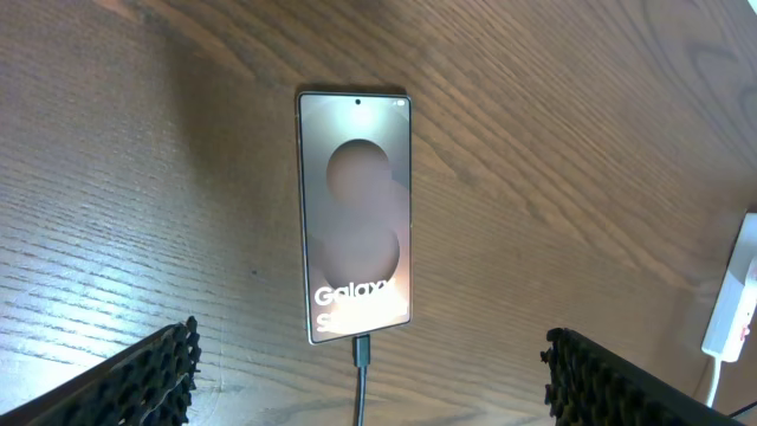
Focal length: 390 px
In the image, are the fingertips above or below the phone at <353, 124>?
below
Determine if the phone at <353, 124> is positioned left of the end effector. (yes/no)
yes
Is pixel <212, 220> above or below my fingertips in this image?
above
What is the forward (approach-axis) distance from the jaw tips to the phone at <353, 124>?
about 0.17 m
